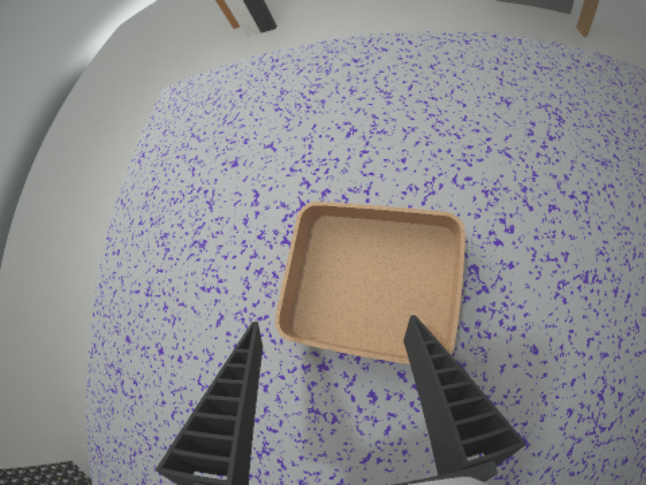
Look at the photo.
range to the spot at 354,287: 6.9 in.
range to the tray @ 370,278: 6.8 in.
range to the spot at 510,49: 7.9 in.
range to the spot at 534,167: 6.5 in.
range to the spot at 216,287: 8.0 in.
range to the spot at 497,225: 6.5 in.
